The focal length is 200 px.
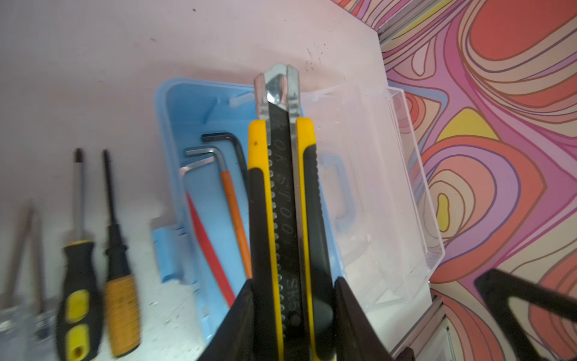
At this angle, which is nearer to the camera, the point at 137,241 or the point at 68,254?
the point at 68,254

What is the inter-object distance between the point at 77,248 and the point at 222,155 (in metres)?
0.14

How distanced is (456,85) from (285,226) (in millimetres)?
641

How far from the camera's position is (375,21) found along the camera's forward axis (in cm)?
59.9

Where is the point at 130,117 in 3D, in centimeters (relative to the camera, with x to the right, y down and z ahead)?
(-16.1, -5.7, 20.3)

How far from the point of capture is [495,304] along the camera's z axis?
0.12m

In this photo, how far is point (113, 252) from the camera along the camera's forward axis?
6.69 inches

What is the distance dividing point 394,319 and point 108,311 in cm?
46.6

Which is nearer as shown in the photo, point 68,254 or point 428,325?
point 68,254

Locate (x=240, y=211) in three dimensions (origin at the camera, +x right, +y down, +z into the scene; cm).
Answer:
(-6.2, 3.9, 25.2)

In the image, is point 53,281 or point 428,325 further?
point 428,325

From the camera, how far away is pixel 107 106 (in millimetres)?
194

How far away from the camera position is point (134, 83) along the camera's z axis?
0.21 meters

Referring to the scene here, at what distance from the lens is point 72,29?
18.9 centimetres

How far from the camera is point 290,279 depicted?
82mm

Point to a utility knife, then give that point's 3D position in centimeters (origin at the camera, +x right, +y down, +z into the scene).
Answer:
(282, 203), at (-0.3, 1.0, 8.5)

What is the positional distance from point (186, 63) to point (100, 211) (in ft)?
0.58

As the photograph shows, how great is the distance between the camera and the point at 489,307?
0.386 ft
